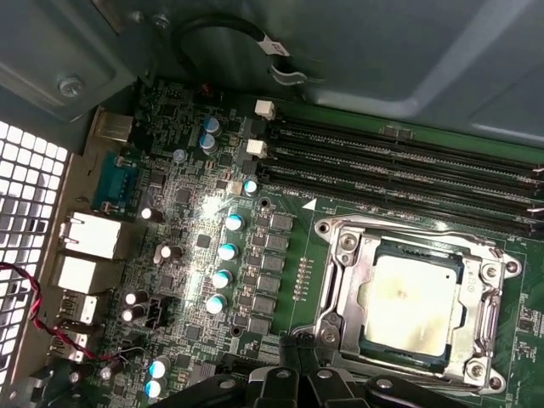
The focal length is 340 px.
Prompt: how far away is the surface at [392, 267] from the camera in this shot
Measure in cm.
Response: Around 16.0 cm.

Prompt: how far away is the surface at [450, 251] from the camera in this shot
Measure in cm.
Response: Around 16.4 cm.

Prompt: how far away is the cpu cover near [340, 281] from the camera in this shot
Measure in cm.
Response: Around 16.4 cm.

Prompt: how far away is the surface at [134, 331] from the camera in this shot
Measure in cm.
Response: Around 17.1 cm.

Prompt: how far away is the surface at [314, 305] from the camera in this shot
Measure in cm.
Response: Around 16.8 cm.

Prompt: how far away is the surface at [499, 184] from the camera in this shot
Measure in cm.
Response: Around 16.8 cm.

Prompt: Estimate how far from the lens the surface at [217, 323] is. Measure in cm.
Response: Around 17.0 cm.

